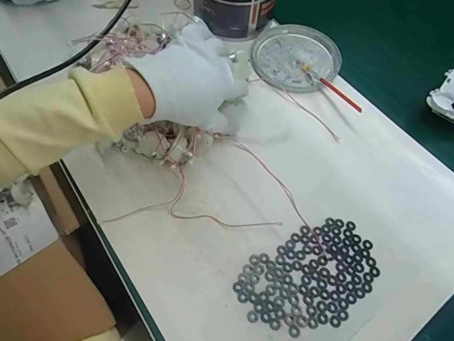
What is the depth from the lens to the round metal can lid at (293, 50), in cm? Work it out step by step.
Edges: (250, 58), (342, 58)
Real span across the view ≈ 13.8 cm
Apparent span = 342 - 250 = 92 px
Focal length ≈ 320 px
Depth = focal length × real span / apparent span = 320 × 13.8 / 92 = 48.0 cm
